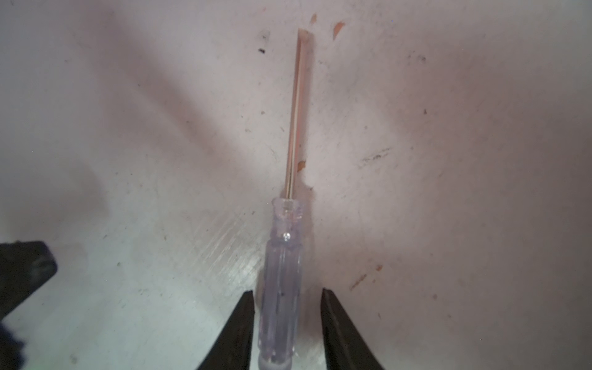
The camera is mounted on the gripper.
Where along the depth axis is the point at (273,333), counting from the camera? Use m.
0.091 m
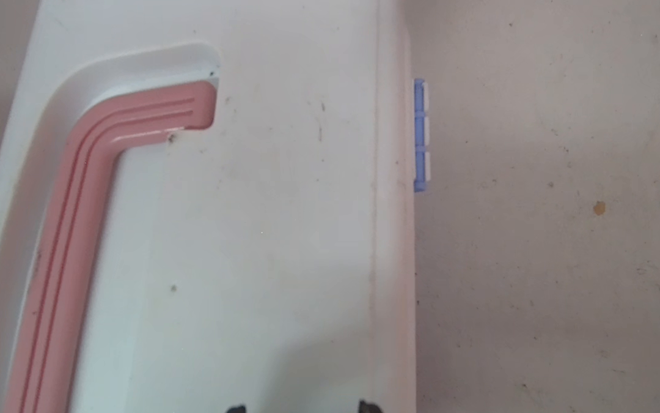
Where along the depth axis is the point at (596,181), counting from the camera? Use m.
0.245 m
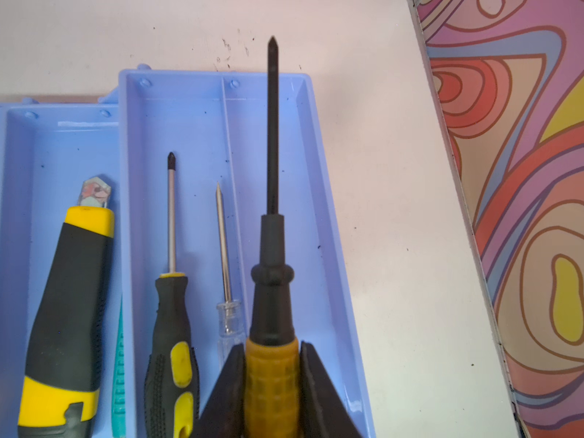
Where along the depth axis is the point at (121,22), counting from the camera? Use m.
0.281 m
